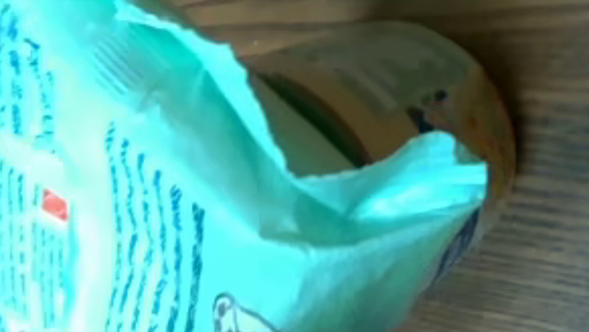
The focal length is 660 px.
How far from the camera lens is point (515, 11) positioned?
0.153 m

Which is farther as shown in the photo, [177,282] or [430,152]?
[177,282]

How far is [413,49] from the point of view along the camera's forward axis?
0.496 ft

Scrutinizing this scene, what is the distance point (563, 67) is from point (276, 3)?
0.285ft

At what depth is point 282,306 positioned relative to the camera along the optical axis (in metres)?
0.077

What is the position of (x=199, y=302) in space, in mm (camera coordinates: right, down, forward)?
(-12, 18, 84)

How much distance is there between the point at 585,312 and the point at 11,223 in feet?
0.451

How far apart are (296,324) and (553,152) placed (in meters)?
0.104

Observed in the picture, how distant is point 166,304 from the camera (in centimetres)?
8.9

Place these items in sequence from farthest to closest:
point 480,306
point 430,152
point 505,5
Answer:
point 480,306 → point 505,5 → point 430,152

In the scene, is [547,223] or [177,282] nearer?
[177,282]

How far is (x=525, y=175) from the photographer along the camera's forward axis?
0.166 meters

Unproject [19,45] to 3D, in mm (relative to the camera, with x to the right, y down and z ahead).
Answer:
(-38, -17, 90)

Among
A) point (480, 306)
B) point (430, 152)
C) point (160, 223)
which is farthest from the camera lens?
point (480, 306)

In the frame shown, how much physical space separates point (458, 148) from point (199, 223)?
1.26 inches

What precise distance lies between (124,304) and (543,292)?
0.120m

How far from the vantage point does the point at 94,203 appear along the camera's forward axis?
92 millimetres

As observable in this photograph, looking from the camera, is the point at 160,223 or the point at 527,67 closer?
the point at 160,223

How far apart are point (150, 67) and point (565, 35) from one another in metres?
0.105

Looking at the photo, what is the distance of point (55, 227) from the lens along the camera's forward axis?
10.3cm

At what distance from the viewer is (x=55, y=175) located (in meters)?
0.097

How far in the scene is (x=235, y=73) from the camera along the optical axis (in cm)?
7.3

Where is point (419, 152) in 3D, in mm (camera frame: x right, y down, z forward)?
(12, -1, 63)
